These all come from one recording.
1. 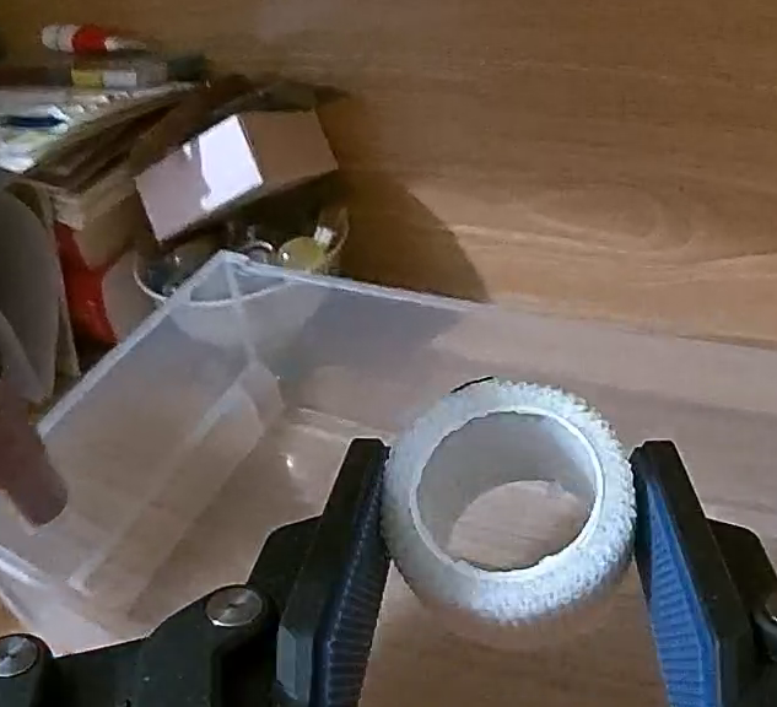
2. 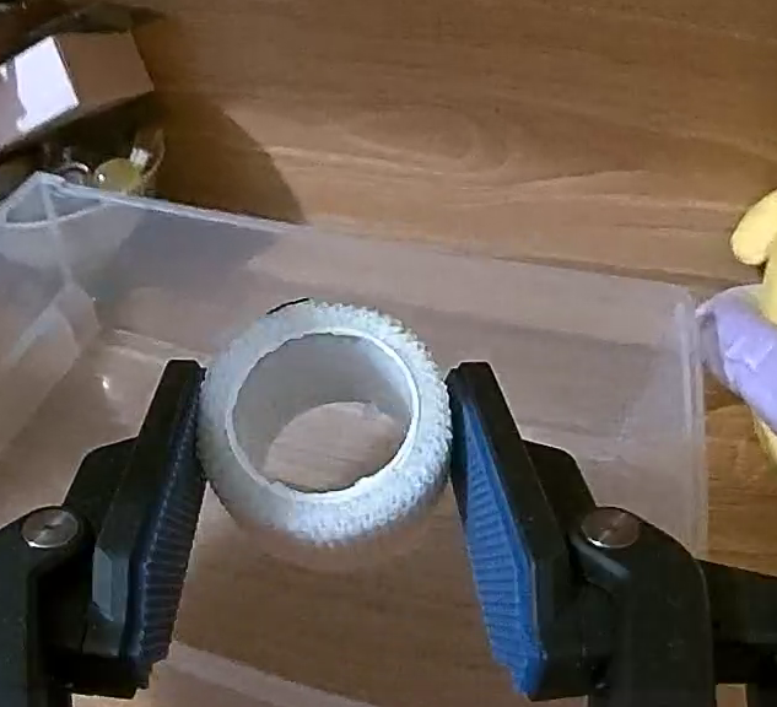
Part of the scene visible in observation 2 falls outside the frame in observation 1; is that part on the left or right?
right
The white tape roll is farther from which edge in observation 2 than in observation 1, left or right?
right
